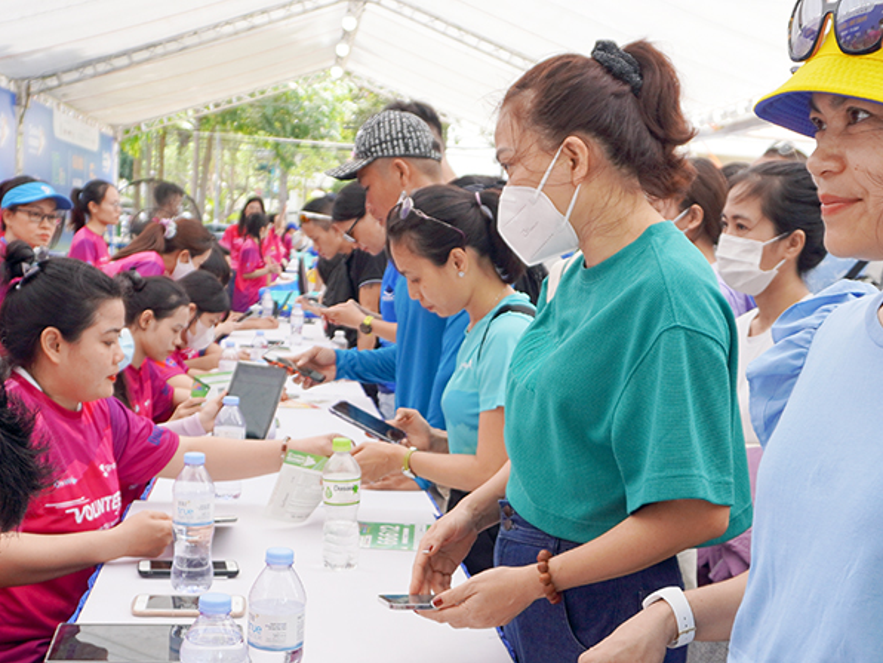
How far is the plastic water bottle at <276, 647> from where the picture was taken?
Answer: 1.54 metres
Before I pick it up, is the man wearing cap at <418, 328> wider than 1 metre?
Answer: no
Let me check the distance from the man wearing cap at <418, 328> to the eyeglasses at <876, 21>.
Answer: 2.34 metres
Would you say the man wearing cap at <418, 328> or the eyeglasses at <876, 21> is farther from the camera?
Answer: the man wearing cap
